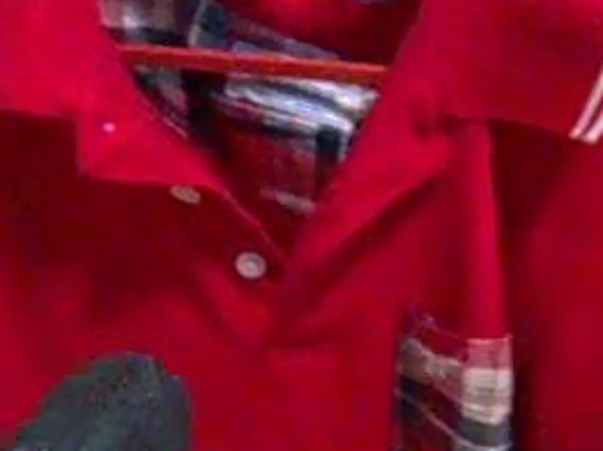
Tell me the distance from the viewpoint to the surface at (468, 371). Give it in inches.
approximately 11.8 inches
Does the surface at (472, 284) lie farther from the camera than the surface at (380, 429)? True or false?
false
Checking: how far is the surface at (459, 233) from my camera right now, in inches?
approximately 11.3 inches
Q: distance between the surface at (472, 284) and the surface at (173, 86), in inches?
approximately 4.6 inches
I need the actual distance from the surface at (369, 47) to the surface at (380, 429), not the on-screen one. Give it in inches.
approximately 5.4 inches
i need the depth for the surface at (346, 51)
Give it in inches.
approximately 12.8 inches
